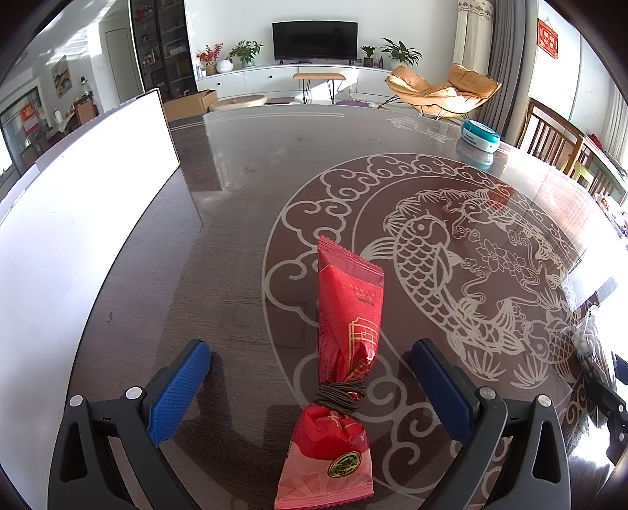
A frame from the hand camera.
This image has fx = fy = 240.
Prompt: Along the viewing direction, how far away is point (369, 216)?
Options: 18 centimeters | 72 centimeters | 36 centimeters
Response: 18 centimeters

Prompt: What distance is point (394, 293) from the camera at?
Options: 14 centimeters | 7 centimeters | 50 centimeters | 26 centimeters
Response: 14 centimeters

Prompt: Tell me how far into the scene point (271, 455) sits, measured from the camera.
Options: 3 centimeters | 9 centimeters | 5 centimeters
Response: 9 centimeters

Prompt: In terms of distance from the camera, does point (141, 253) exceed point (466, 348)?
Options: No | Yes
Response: Yes

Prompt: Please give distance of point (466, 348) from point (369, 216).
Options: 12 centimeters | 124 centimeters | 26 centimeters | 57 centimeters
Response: 12 centimeters

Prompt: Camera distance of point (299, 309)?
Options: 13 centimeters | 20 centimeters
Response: 13 centimeters

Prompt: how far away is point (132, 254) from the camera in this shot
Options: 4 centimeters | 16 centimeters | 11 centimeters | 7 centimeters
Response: 16 centimeters

